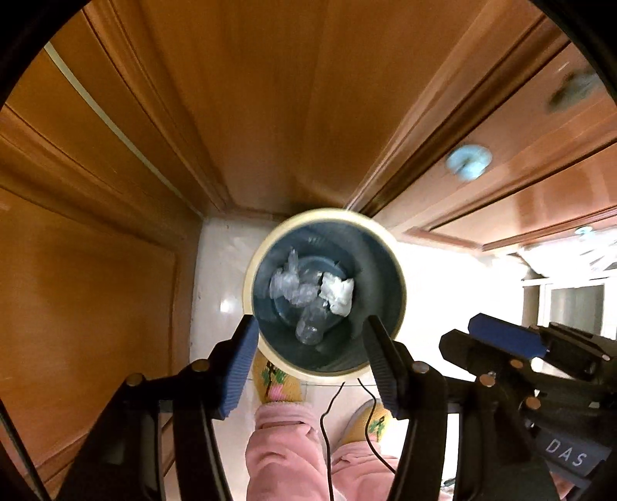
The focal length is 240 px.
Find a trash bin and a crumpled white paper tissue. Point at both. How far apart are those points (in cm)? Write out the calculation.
Trash bin: pixel (401, 285), depth ≈ 33.1 cm
Crumpled white paper tissue: pixel (338, 294), depth ≈ 47.9 cm
Difference across the image ≈ 8.1 cm
Depth difference = 47.9 − 33.1 = 14.8 cm
Straight-line distance = √(difference across the image² + depth difference²) = √(8.1² + 14.8²) = 16.9 cm
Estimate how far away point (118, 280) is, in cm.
22.4
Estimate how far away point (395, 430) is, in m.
0.495
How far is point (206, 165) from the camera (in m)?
0.253
